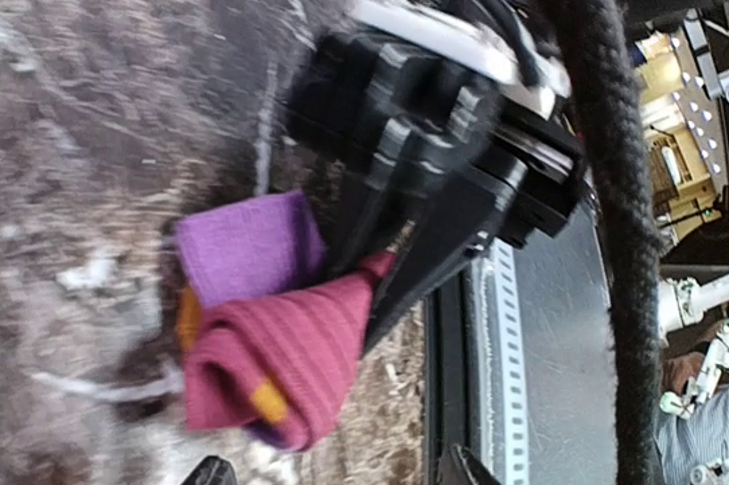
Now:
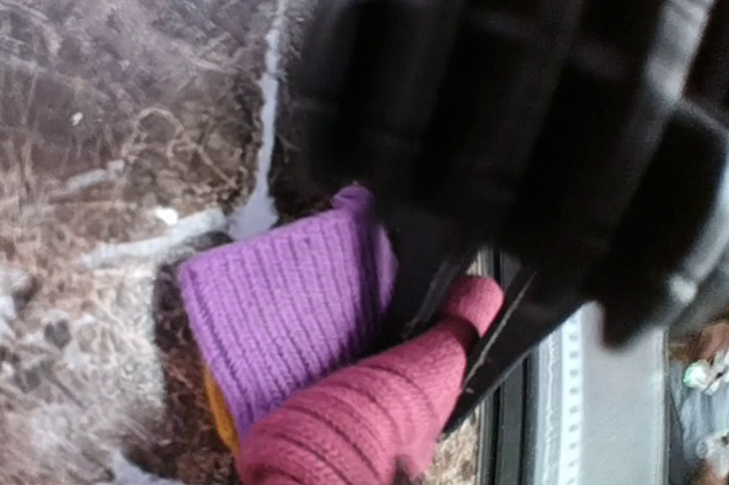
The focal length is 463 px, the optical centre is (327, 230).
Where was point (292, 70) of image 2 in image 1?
[279, 136]
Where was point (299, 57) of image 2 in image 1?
[283, 127]
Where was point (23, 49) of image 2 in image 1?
[113, 117]
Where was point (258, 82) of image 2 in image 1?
[255, 144]
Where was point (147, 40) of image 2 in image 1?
[186, 116]
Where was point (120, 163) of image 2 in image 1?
[176, 190]
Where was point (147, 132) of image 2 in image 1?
[189, 173]
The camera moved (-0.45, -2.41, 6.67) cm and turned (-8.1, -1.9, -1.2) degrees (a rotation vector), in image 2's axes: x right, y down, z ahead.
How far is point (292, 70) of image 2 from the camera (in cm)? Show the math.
Same point in image 1: (279, 136)
Lens distortion: small
Without the rotation = (279, 136) rotated by (8.1, 1.9, 1.2) degrees = (296, 65)
Disparity in y = 65 − 70 = -5 px, too small to triangulate
Depth by eye ≈ 13.7 cm
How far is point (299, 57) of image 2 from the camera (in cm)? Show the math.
Same point in image 1: (283, 127)
Lens distortion: too large to triangulate
Depth by eye ≈ 14.1 cm
